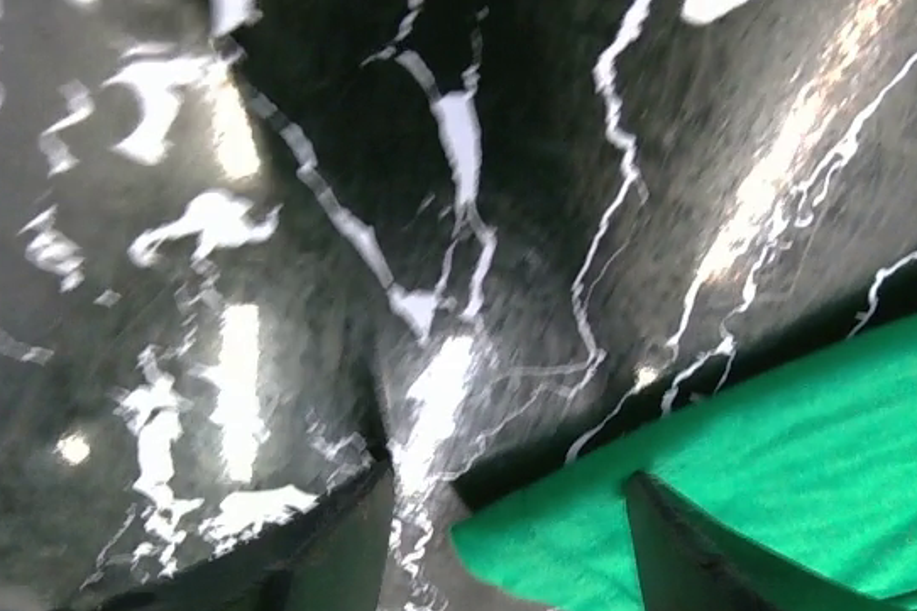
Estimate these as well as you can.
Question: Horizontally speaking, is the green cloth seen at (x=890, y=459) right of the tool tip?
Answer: Yes.

